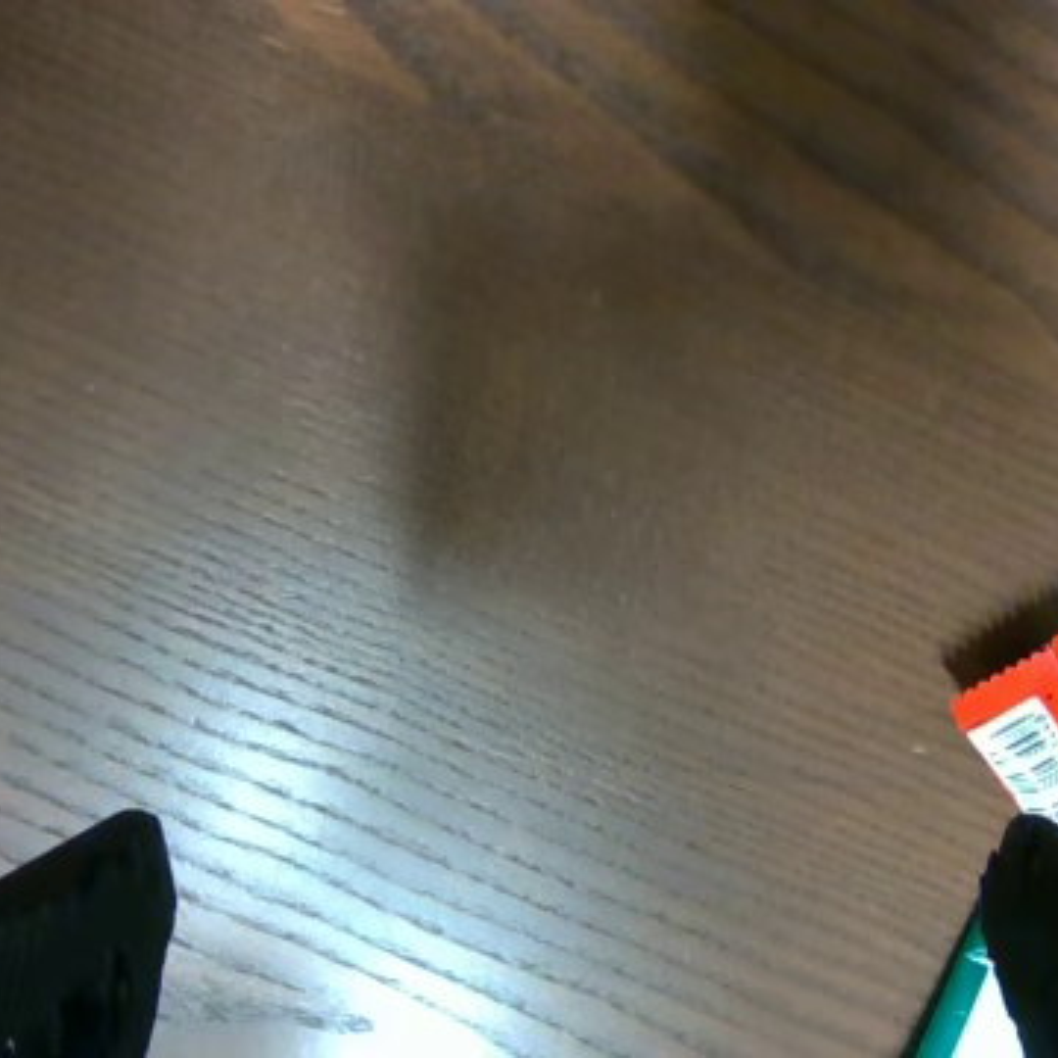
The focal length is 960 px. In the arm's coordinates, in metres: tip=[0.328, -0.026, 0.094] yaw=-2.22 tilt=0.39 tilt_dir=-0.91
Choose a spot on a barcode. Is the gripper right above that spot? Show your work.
Barcode: pixel (1024, 747)
Where the gripper would land: (515, 652)
Error right in the image ≈ 0.101 m
Error up in the image ≈ -0.017 m
Image right, in the arm's axes = (cos(yaw), sin(yaw)) = (cos(-2.22), sin(-2.22)) = (-0.605, -0.797)
Image up, in the arm's axes = (-sin(yaw), cos(yaw)) = (0.797, -0.605)
Move = error right × image right + error up × image up = 0.101 × (-0.605, -0.797) + (-0.017) × (0.797, -0.605) = (-0.075, -0.070) m
Target = tip + move = (0.328, -0.026) + (-0.075, -0.070) = (0.253, -0.096) m
Distance to move = √((-0.075)² + (-0.070)²) = 0.103 m
Lined up (within 0.02 m)? 0.103 ≥ 0.02, so no
